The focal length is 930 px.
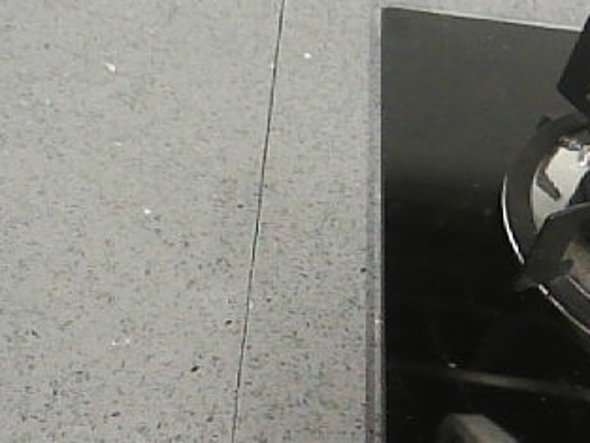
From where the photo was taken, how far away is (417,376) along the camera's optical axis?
1.282 feet

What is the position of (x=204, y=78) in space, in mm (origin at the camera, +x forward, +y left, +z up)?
(508, 50, 78)

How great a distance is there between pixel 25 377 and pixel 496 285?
0.214 m

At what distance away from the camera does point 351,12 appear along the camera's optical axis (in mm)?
571

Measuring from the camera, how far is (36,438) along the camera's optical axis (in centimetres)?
34.0

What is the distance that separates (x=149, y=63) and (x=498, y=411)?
0.263 m

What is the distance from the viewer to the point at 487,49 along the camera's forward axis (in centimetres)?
56.3

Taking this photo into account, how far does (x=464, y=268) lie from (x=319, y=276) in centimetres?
6.9

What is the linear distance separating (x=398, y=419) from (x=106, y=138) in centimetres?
20.3

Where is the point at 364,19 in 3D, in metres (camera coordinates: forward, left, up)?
(0.567, -0.041, 0.121)

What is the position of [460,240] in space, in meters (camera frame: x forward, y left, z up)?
(0.450, -0.078, -0.009)

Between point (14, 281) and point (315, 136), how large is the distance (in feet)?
0.580

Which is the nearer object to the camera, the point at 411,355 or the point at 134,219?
the point at 411,355

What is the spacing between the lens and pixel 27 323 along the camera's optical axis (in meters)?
0.377

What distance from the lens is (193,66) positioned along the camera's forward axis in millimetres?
514

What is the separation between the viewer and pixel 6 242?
40.6 centimetres

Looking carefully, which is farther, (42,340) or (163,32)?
(163,32)

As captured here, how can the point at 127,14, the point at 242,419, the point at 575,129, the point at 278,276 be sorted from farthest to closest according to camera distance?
the point at 127,14
the point at 575,129
the point at 278,276
the point at 242,419

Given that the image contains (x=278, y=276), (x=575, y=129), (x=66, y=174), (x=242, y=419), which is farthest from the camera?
(x=575, y=129)

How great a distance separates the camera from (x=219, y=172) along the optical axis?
1.500ft

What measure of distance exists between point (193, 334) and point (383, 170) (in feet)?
0.471

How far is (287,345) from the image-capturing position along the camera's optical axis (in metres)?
0.389

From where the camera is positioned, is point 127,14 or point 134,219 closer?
point 134,219
